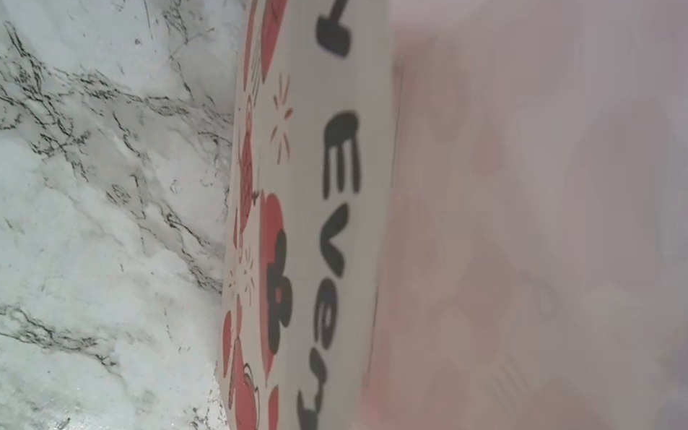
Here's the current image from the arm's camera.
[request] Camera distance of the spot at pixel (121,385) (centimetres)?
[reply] 28.8
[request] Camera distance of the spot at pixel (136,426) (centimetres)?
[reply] 29.1
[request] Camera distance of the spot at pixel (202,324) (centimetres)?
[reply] 30.5
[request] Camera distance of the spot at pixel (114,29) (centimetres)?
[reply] 29.1
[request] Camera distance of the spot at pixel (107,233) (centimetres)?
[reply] 28.8
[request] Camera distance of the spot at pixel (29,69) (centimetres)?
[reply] 27.6
